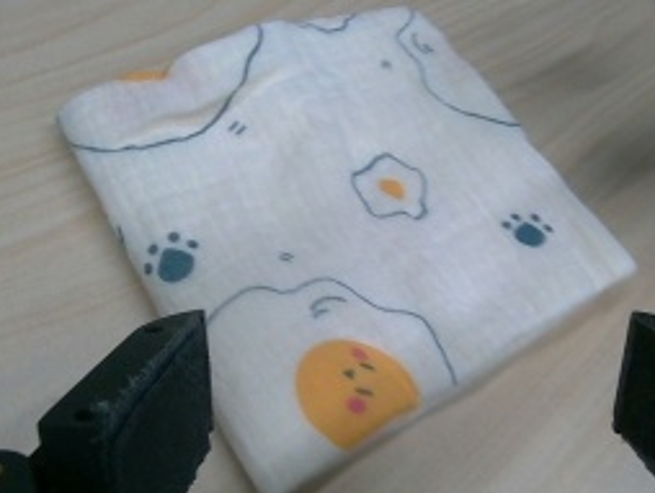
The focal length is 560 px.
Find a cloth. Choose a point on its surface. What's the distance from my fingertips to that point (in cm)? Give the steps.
Where the fingertips would meet: at (414, 347), depth ≈ 11.4 cm
Cloth: at (341, 207), depth ≈ 18.5 cm
Ahead = object depth − fingertip depth = 18.5 − 11.4 = 7.1 cm
Right of the fingertips ≈ -1.8 cm
Down from the fingertips ≈ -4.1 cm
Straight-line distance = √(ahead² + right² + down²) = √(7.1² + (-1.8)² + (-4.1)²) = 8.4 cm
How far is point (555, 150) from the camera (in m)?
0.246
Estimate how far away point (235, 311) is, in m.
0.155
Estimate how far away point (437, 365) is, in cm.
16.8
